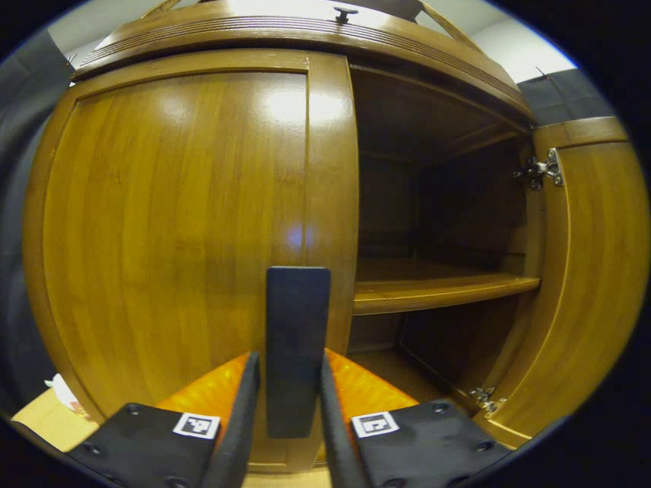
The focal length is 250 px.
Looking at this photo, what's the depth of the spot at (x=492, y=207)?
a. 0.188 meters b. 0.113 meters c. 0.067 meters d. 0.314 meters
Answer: d
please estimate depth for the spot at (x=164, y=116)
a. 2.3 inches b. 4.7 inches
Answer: b
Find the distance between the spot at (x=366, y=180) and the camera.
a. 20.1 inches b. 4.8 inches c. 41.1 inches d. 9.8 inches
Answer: a
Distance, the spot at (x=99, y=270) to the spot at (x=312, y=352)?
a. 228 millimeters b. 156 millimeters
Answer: b
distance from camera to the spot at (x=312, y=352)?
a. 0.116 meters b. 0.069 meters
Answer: a
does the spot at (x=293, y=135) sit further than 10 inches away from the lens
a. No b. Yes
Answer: a
